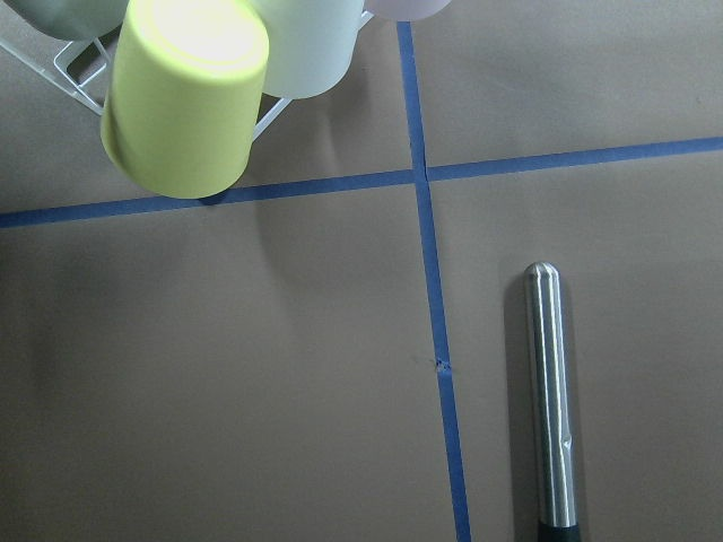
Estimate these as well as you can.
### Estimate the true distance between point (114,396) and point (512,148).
323 millimeters.

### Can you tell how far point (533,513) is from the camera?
364 millimeters.

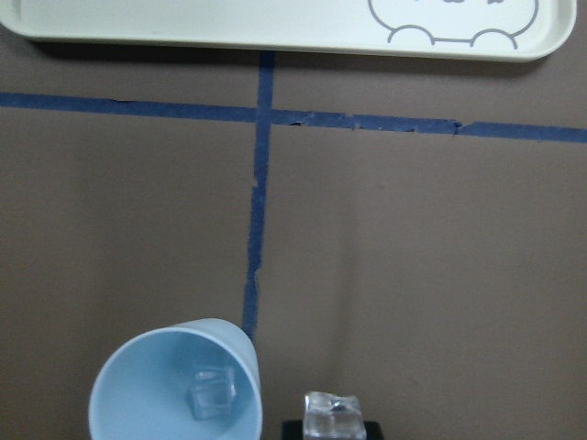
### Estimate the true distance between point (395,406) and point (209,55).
258 millimeters.

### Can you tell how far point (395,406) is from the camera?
268 millimeters.

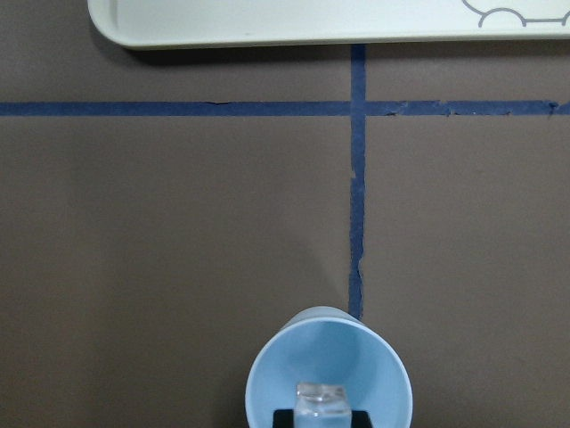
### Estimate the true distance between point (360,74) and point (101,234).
207 millimeters.

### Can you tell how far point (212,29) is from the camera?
283 millimeters.

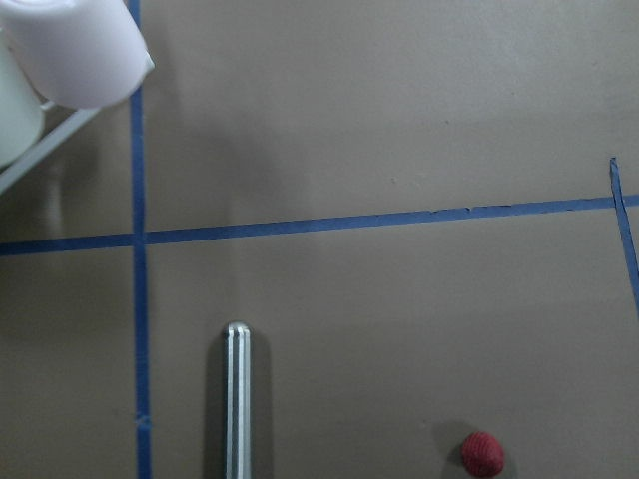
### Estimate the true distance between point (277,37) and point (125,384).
305 millimeters.

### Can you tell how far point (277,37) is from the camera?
398 millimeters.

